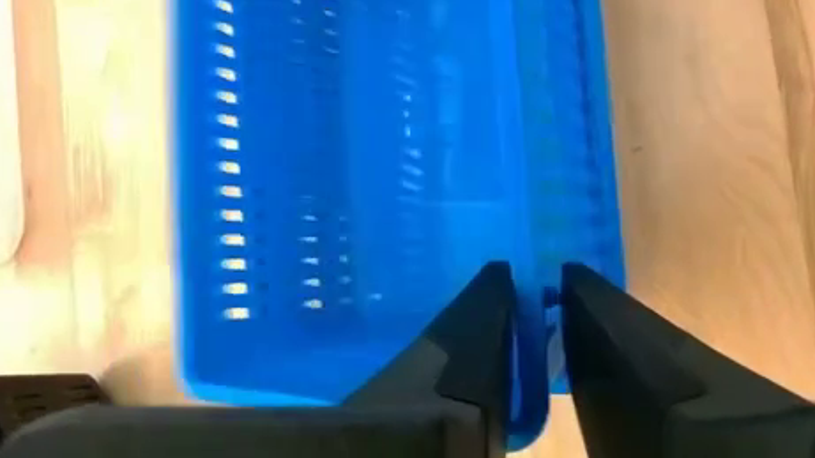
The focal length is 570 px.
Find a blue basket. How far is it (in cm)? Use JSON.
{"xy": [393, 106], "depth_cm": 18.9}
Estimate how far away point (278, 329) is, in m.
0.169
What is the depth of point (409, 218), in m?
0.186
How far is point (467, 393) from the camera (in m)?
0.060
